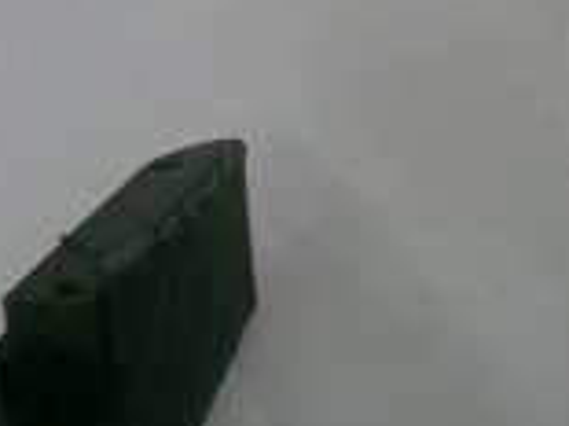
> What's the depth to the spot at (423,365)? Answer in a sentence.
The z-distance from the camera to the spot at (423,365) is 10.5 centimeters.
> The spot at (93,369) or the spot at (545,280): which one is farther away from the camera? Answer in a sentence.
Checking the spot at (93,369) against the spot at (545,280), the farther from the camera turns out to be the spot at (545,280).
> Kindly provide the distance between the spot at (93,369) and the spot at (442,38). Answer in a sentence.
The direct distance between the spot at (93,369) and the spot at (442,38) works out to 7.6 centimeters.
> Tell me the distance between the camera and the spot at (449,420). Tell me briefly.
The spot at (449,420) is at a depth of 10.2 centimeters.
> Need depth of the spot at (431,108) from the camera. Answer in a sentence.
Looking through the camera, the spot at (431,108) is about 11.7 centimeters away.
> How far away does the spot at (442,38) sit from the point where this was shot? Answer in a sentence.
From the look of it, the spot at (442,38) is 12.1 centimeters from the camera.
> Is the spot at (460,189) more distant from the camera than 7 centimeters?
yes
